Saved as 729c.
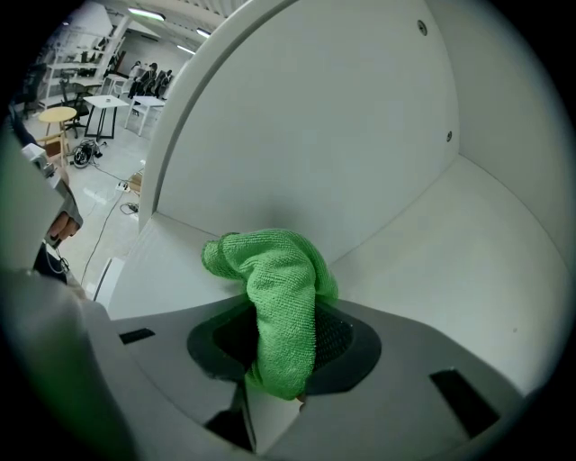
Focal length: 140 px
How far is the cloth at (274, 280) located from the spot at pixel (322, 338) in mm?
about 46 mm
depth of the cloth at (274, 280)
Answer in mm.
about 74 mm
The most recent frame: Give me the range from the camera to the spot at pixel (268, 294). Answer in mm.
about 71 mm
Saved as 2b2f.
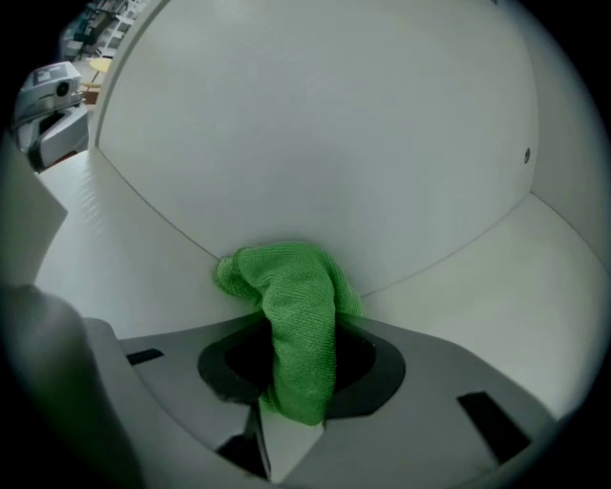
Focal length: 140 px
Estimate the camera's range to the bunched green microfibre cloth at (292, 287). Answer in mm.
about 77 mm
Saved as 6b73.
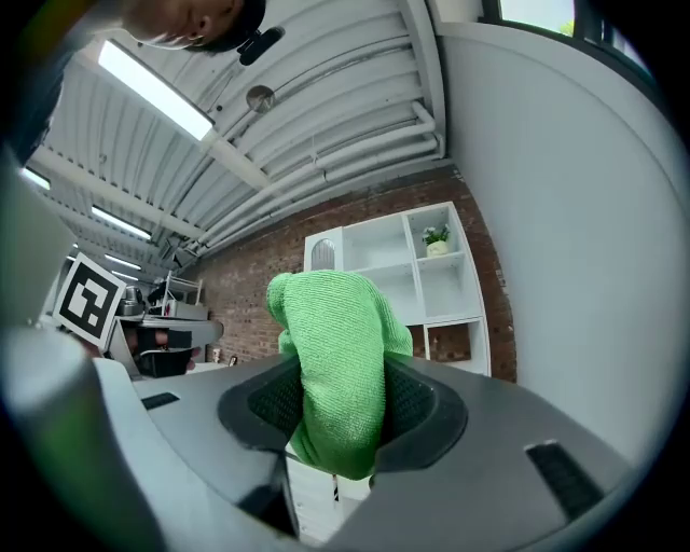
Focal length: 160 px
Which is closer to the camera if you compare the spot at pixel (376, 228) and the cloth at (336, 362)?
the cloth at (336, 362)
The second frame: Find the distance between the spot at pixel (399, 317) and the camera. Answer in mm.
about 102 mm
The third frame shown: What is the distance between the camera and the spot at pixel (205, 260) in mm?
about 2712 mm
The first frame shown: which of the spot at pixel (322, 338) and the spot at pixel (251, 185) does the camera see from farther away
the spot at pixel (251, 185)
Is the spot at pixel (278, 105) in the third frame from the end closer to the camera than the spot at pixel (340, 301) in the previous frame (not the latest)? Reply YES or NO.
YES
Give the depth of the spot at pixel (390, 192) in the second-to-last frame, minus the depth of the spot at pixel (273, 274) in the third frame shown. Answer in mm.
-1615 mm
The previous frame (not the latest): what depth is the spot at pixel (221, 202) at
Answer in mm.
about 72 mm
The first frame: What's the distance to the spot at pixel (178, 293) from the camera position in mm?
about 78 mm
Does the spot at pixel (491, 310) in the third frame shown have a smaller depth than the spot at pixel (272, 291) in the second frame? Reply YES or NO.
NO
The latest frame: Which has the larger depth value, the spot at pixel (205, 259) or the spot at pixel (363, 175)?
the spot at pixel (205, 259)
